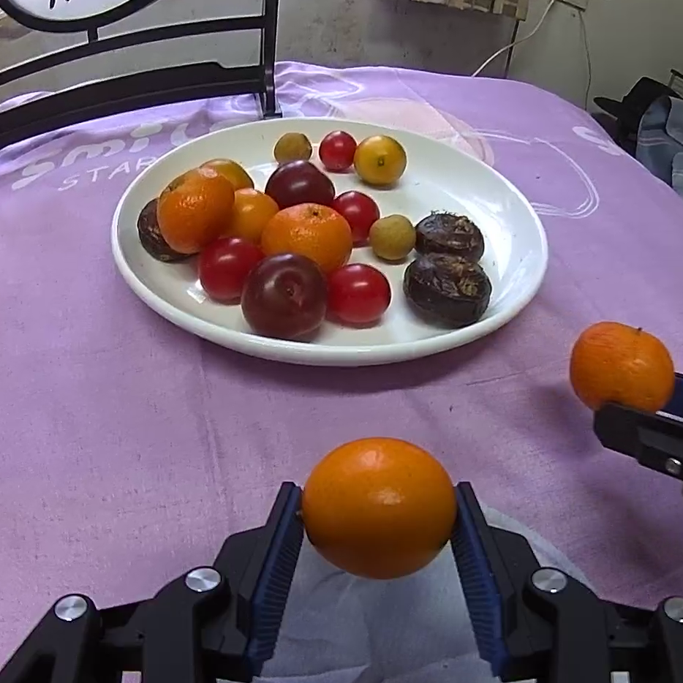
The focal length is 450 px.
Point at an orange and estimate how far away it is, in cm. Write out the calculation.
Location: (379, 506)
Opposite edges: (301, 508), (455, 508)
Size in pixels = 455 - 301 = 154 px
Real size ≈ 3.7 cm
Depth = focal length · real size / size in pixels = 450 · 3.7 / 154 = 10.8 cm
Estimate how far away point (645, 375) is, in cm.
14.8
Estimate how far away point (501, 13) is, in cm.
68.2
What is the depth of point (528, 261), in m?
0.237
